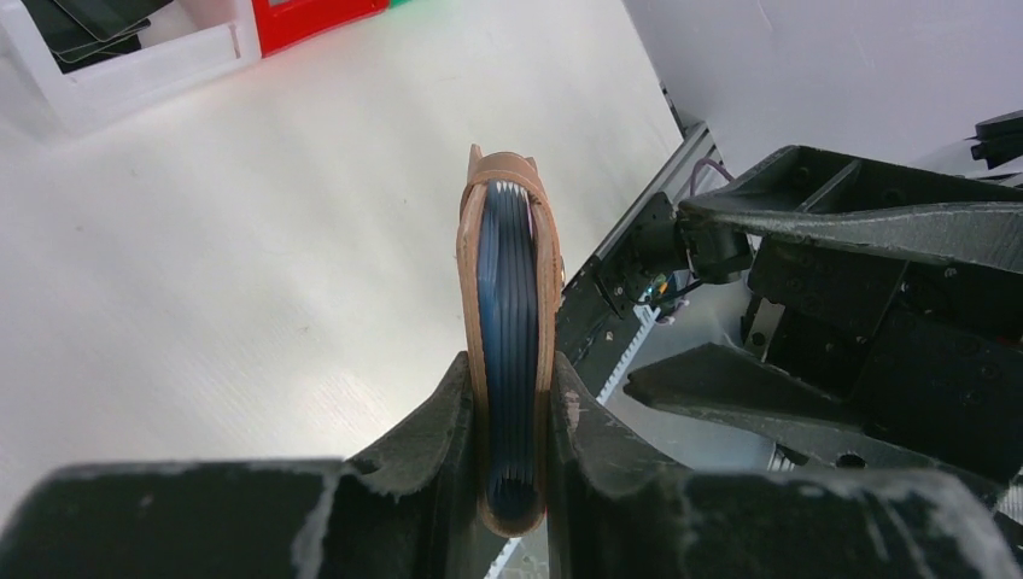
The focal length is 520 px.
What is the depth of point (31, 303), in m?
0.273
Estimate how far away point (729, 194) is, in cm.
16.4
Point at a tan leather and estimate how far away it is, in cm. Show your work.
Pixel: (502, 165)
Edges: (499, 153), (532, 528)
Size in pixels = sqrt((532 - 499)**2 + (528 - 153)**2) = 376 px
Actual size ~ 9.1 cm
Depth = focal length * actual size / size in pixels = 520 * 9.1 / 376 = 12.6 cm
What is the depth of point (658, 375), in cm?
17.5
